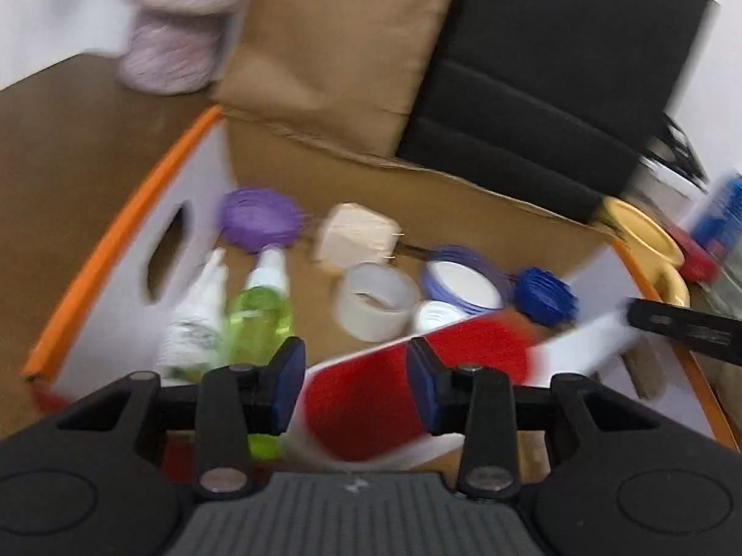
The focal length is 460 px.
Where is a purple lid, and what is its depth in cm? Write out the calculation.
Position in the image: (257, 216)
Edges: (221, 220), (303, 220)
Span in the image = 303 − 221 = 82 px
True span ≈ 5.3 cm
Depth = focal length × true span ÷ span in the image = 460 × 5.3 ÷ 82 = 29.7 cm
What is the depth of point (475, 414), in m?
0.08
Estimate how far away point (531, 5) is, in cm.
35.9
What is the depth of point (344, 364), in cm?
15.1
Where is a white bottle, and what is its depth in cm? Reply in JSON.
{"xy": [190, 352], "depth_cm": 17.8}
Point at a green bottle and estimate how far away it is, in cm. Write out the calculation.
Position in the image: (261, 322)
Edges: (228, 305), (288, 305)
Span in the image = 288 − 228 = 60 px
True span ≈ 3.0 cm
Depth = focal length × true span ÷ span in the image = 460 × 3.0 ÷ 60 = 23.0 cm
